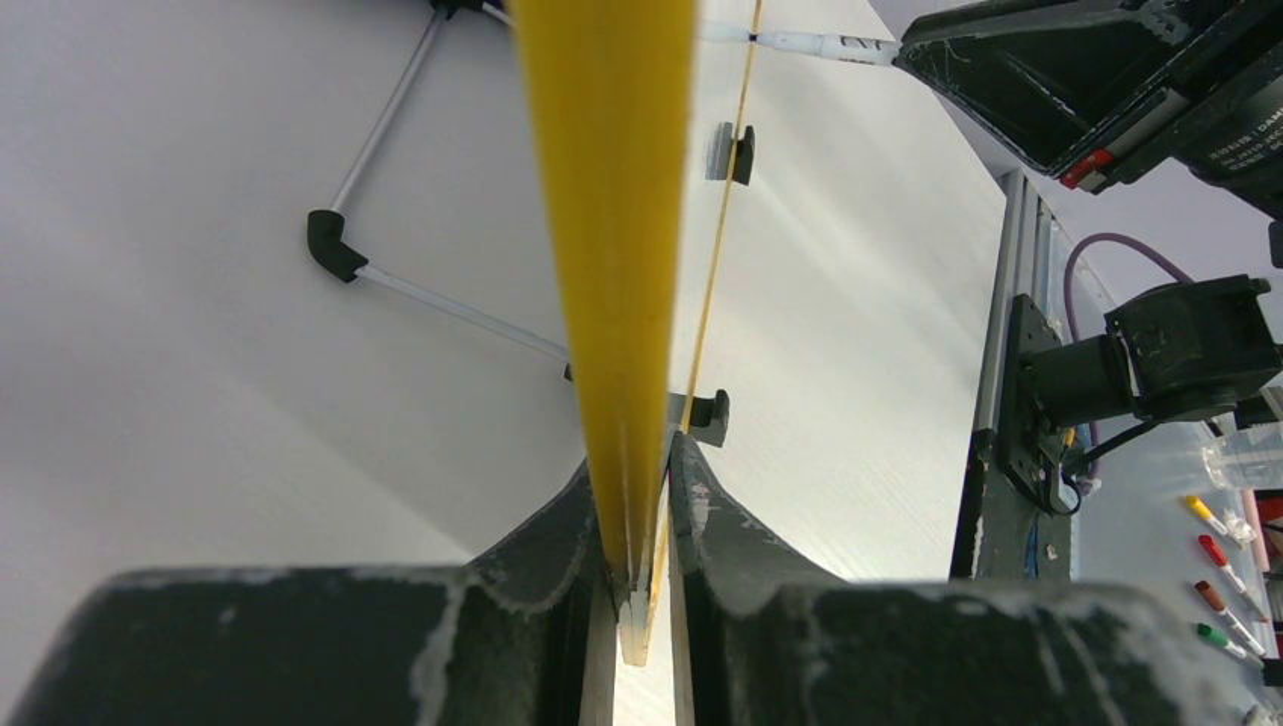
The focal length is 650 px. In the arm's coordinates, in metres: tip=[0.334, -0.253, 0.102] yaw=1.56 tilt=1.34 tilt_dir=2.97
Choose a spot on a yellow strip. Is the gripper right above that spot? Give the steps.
Yellow strip: at (602, 49)
Spot straight below the gripper: (485, 512)
Offset right in the image ≈ -0.066 m, ignoring height (the point only appears right of the landing spot because of the viewpoint)
Offset up in the image ≈ -0.008 m, ignoring height (the point only appears above the landing spot because of the viewpoint)
Image right, in the arm's axes = (cos(yaw), sin(yaw)) = (cos(1.56), sin(1.56)) = (0.011, 1.000)
Image up, in the arm's axes = (-sin(yaw), cos(yaw)) = (-1.000, 0.011)
Move = offset right · image right + offset up · image up = -0.066 · (0.011, 1.000) + (-0.008) · (-1.000, 0.011) = (0.007, -0.066) m
Target = tip + move = (0.334, -0.253) + (0.007, -0.066) = (0.341, -0.319) m
Length of the move = √(0.007² + (-0.066)²) = 0.066 m
Lined up (within 0.02 m)? 0.066 ≥ 0.02, so no
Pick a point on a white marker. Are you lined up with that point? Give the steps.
White marker: at (861, 52)
Spot straight below the gripper: (485, 512)
Offset right in the image ≈ 0.114 m
Offset up in the image ≈ 0.195 m
Image right, in the arm's axes = (cos(yaw), sin(yaw)) = (cos(1.56), sin(1.56)) = (0.011, 1.000)
Image up, in the arm's axes = (-sin(yaw), cos(yaw)) = (-1.000, 0.011)
Move = offset right · image right + offset up · image up = 0.114 · (0.011, 1.000) + 0.195 · (-1.000, 0.011) = (-0.194, 0.116) m
Target = tip + move = (0.334, -0.253) + (-0.194, 0.116) = (0.140, -0.137) m
Length of the move = √((-0.194)² + 0.116²) = 0.226 m
Lined up (within 0.02 m)? 0.226 ≥ 0.02, so no
